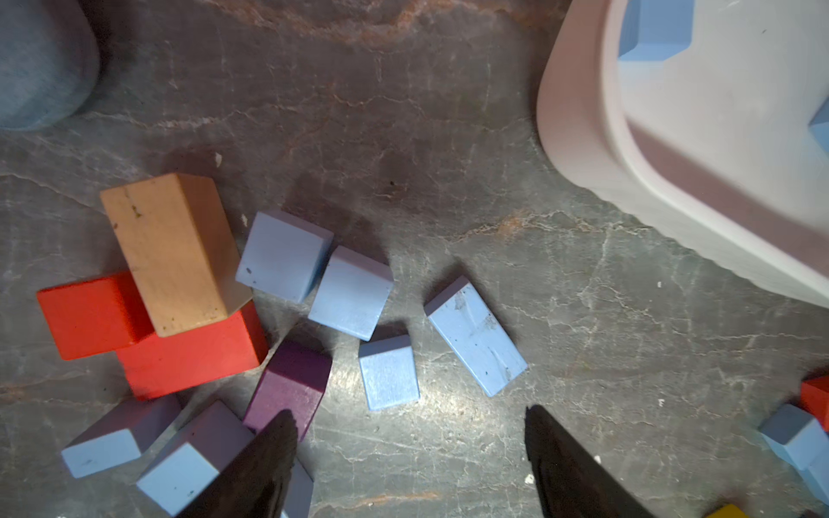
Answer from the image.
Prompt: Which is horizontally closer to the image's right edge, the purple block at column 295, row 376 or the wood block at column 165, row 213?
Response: the purple block

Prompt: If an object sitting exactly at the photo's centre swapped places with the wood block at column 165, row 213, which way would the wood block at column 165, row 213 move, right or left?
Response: right

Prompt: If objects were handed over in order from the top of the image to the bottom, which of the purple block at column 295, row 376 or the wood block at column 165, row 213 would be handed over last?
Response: the purple block

